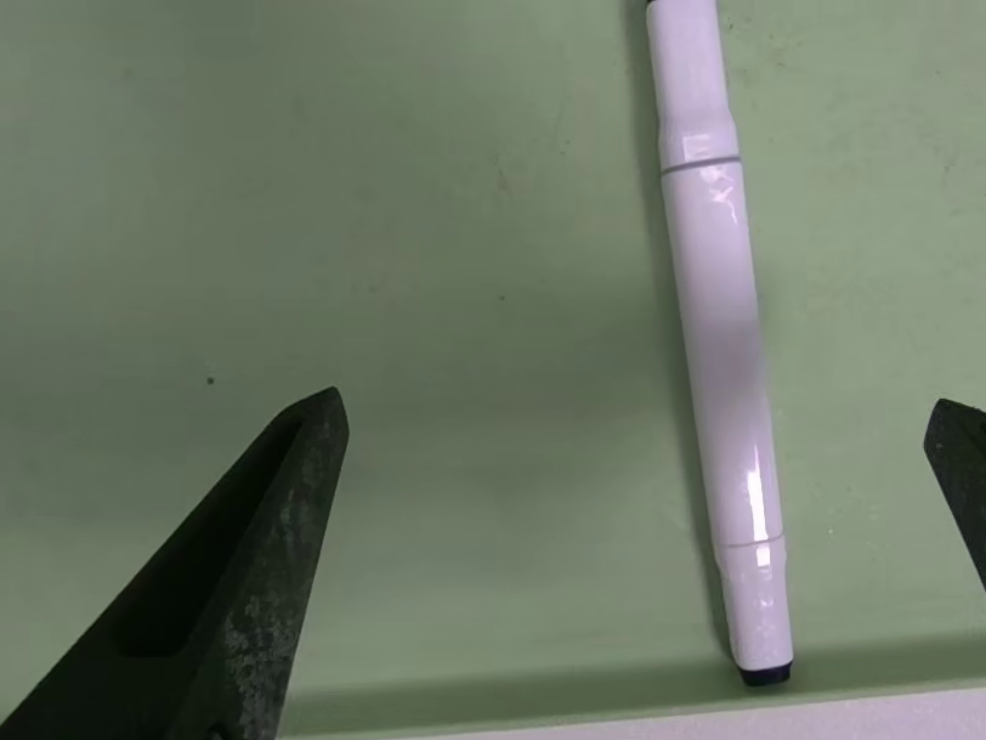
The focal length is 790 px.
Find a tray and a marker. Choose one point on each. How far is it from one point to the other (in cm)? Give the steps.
Tray: at (162, 244), depth ≈ 17.1 cm
Marker: at (721, 366), depth ≈ 16.6 cm
Offset in the image plane ≈ 12.5 cm
Depth offset = 17.1 - 16.6 = 0.5 cm
Total distance = √(offset in the image plane² + depth offset²) = √(12.5² + 0.5²) = 12.5 cm
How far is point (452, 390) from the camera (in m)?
0.179
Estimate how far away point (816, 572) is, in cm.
19.0
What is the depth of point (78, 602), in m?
0.188
